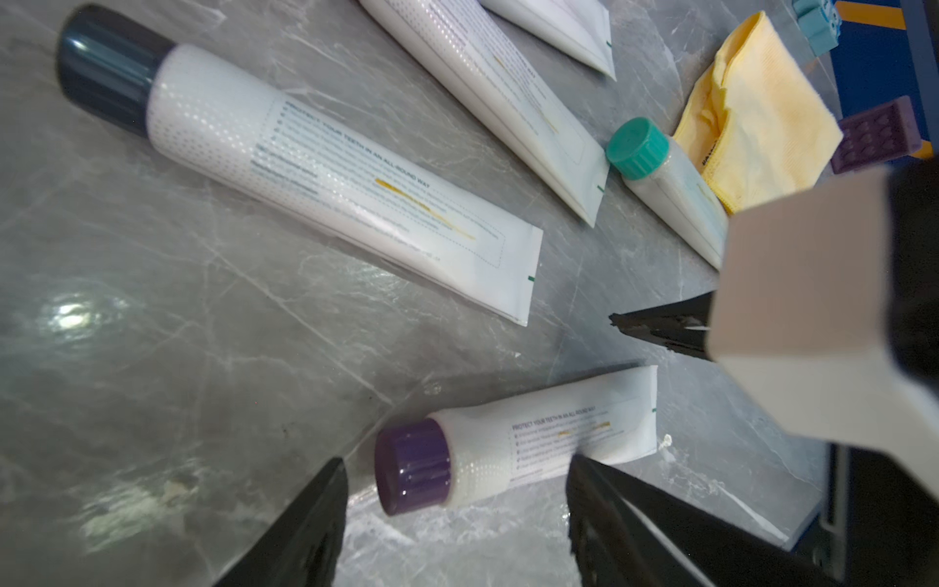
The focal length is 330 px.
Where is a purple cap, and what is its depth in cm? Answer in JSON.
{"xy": [415, 467], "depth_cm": 11.4}
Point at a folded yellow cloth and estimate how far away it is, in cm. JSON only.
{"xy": [751, 116], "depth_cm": 27.5}
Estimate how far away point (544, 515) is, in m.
0.161
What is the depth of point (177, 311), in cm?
10.5
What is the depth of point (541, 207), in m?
0.179
